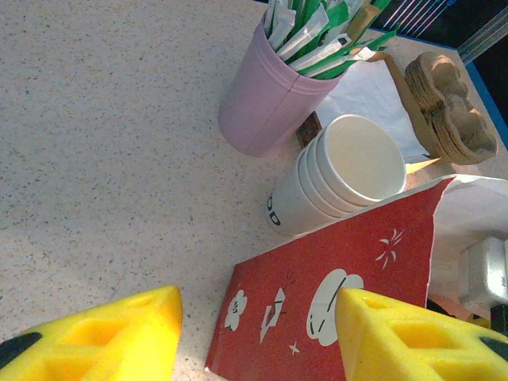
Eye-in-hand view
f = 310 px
What left-right and up-down translation of the end effector aligns it with the pink cup seen at (271, 99), leaving depth alone (centimeters)? Number only. Positive means right and down. [+1.2, -1.0]
How far is the pink cup seen at (271, 99) from where the picture was taken (centimeters)? Number only. 32.4
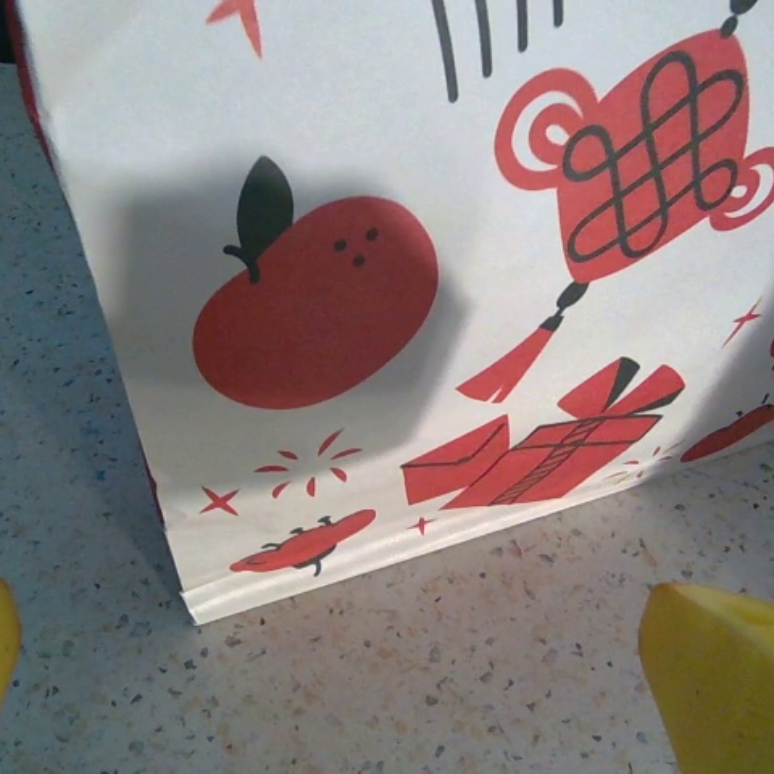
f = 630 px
What left-right and up-down translation of the end effector aligns it with the gift bag seen at (452, 270), leaving depth alone (centimeters)? Number only. Positive means right and down. [+1.9, -4.4]
How far is the gift bag seen at (452, 270) from where the picture was taken (centimeters)? Number only. 9.8
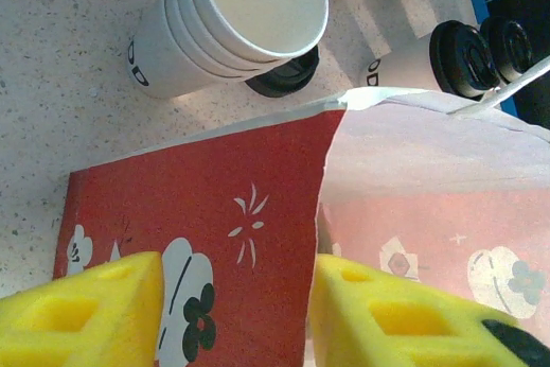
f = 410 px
How far is the shiny black plastic lid seen at (465, 73) from where the picture was taken (centimeters)? Number only. 39.4
